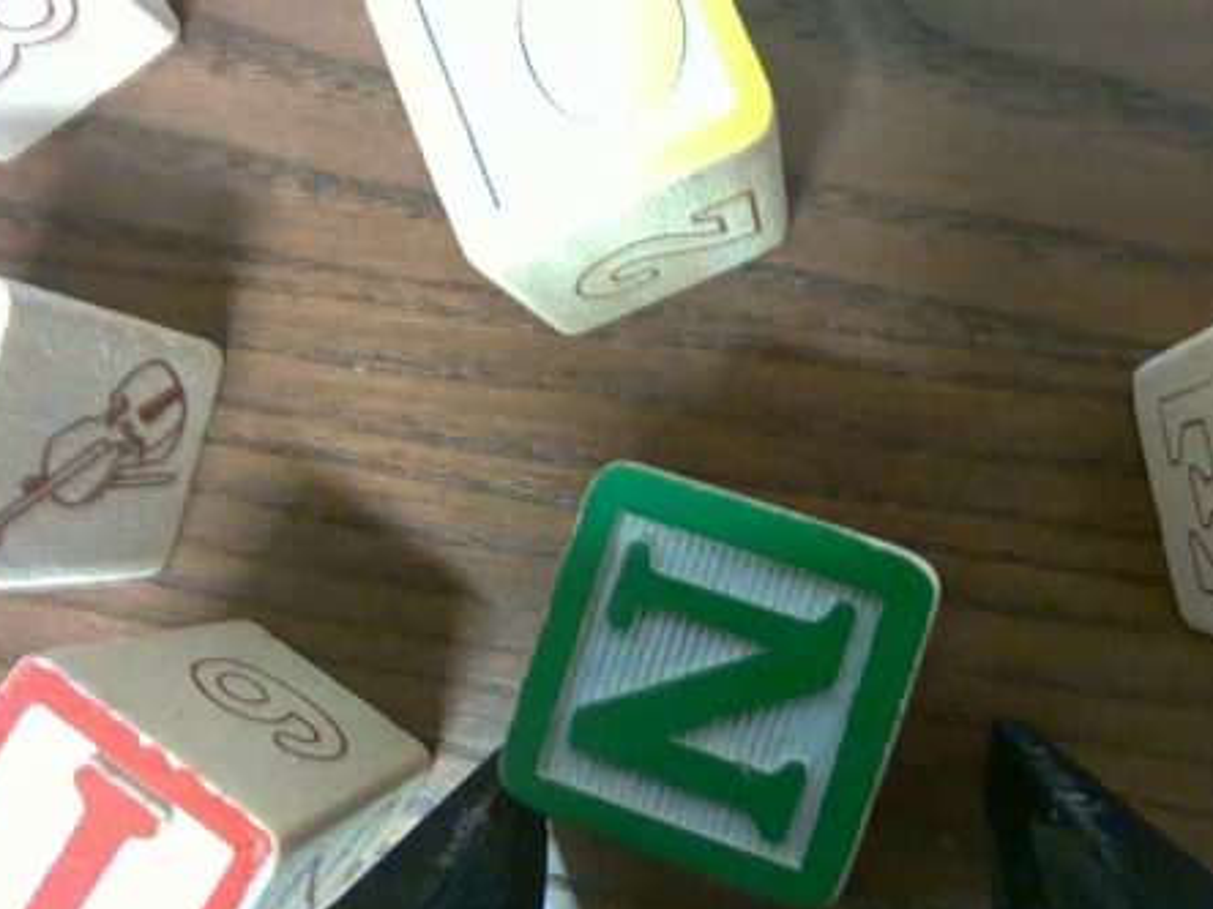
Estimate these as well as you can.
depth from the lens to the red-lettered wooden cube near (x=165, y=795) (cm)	7.5
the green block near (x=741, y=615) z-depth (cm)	7.4
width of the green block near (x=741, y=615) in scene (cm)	3.1
